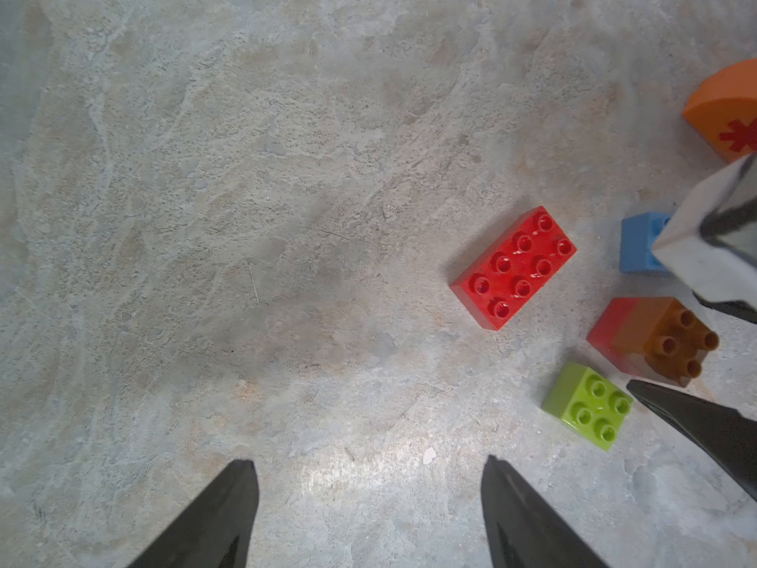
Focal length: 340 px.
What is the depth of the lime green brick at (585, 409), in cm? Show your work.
True span ≈ 3.1 cm
Edges: (573, 429), (605, 379)
Span in the image = √((605 − 573)² + (429 − 379)²) = 59 px
Depth = focal length × true span ÷ span in the image = 340 × 3.1 ÷ 59 = 17.9 cm
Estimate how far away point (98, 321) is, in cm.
17.8
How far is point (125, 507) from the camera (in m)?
0.176
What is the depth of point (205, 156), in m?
0.187
